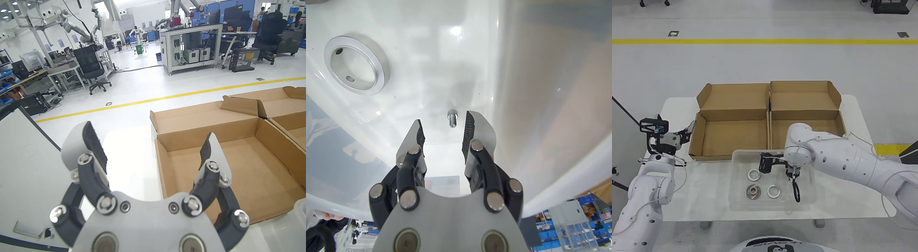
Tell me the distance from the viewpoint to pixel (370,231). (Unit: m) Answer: 4.215 metres
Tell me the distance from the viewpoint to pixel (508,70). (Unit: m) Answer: 0.100 metres
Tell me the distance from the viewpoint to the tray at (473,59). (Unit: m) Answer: 0.100 metres
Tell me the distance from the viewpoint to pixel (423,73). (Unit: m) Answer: 0.110 metres
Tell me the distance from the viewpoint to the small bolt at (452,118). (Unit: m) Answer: 0.133 metres
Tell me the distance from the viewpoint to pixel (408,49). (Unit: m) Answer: 0.095 metres
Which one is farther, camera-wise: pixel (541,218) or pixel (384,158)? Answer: pixel (541,218)
